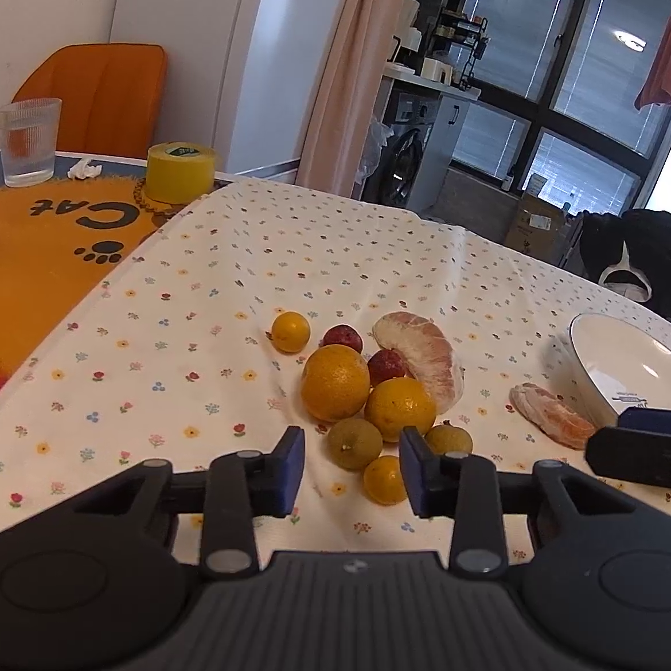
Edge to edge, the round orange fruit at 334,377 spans 4 cm.
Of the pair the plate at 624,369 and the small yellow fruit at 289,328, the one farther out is the plate.
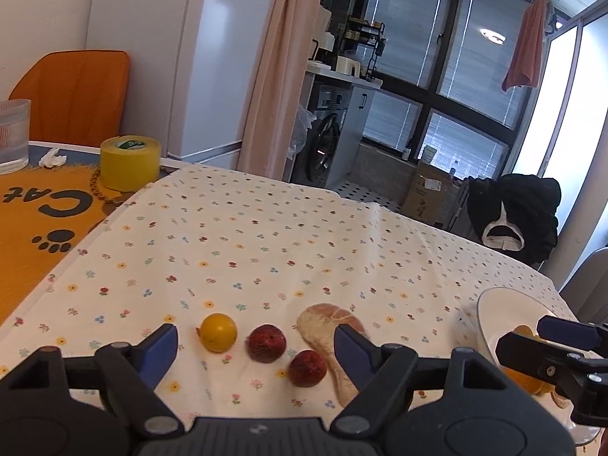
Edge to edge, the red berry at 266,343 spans 3 cm.
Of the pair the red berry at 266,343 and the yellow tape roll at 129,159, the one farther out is the yellow tape roll.
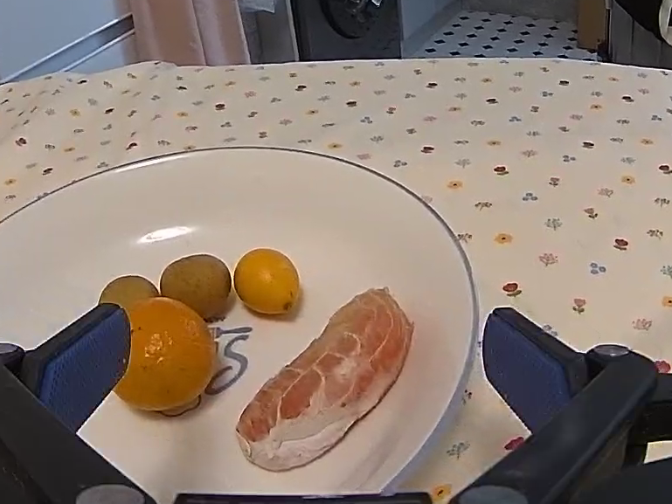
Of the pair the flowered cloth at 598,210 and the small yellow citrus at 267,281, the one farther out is the flowered cloth.
